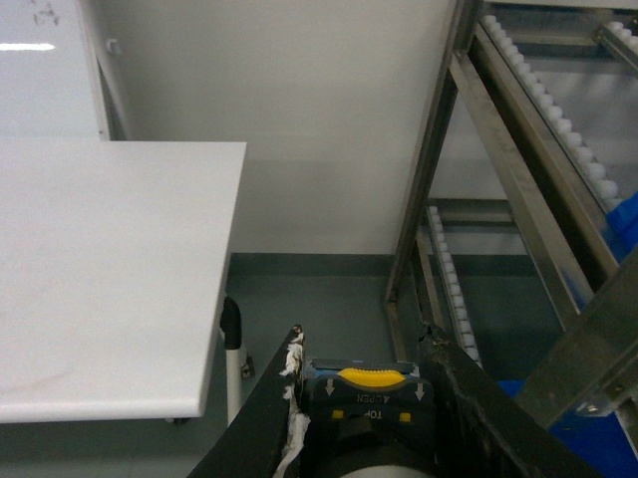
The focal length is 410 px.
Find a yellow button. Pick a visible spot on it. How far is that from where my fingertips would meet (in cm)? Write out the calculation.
Where the fingertips would meet: at (363, 341), depth ≈ 10.0 cm
Yellow button: at (373, 376), depth ≈ 8.3 cm
Forward = object depth - fingertip depth = 8.3 - 10.0 = -1.7 cm
Right of the fingertips ≈ 0.0 cm
Down from the fingertips ≈ 0.3 cm
Straight-line distance = √(forward² + right² + down²) = √((-1.7)² + 0.0² + 0.3²) = 1.7 cm
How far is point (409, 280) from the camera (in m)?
1.304
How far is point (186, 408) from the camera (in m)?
0.378
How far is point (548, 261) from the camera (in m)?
0.487
